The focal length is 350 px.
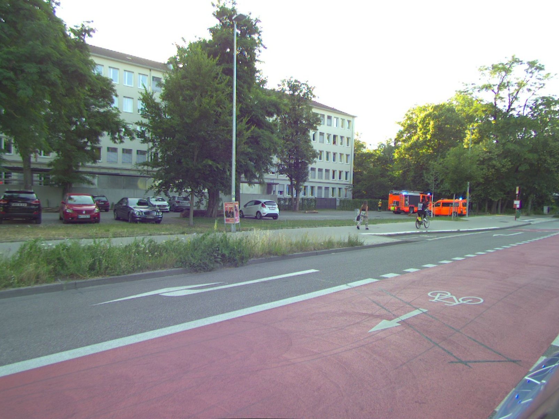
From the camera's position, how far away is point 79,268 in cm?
649

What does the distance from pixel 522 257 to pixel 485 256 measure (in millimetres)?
875

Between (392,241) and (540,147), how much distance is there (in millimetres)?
45818

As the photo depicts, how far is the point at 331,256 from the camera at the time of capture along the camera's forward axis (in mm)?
10243

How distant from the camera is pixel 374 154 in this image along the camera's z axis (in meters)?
77.8

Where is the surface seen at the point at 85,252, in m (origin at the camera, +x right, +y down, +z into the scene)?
(-4.13, 0.88, 7.15)

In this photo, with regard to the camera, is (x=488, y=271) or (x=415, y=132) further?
(x=415, y=132)

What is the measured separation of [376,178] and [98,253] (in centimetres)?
6088

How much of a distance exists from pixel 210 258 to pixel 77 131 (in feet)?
87.8

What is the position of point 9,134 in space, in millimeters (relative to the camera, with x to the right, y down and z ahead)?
(-11968, -3204, 14607)

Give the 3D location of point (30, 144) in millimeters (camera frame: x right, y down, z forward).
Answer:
(-10675, -2687, 14167)

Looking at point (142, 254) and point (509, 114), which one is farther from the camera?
point (509, 114)

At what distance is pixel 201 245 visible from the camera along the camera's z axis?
26.1ft

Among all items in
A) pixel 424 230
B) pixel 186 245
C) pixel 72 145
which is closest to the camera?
pixel 186 245

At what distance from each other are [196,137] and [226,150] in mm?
1900

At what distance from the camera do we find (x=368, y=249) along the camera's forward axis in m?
12.1

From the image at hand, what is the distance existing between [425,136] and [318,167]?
60.7 ft

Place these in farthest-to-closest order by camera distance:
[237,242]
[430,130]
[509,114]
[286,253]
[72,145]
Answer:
[430,130] > [509,114] > [72,145] > [286,253] > [237,242]

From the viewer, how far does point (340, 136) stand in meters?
66.6

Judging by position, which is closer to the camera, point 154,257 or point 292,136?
point 154,257

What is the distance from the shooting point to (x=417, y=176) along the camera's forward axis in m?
64.7

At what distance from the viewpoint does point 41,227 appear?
1434cm

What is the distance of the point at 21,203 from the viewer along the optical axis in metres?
17.4
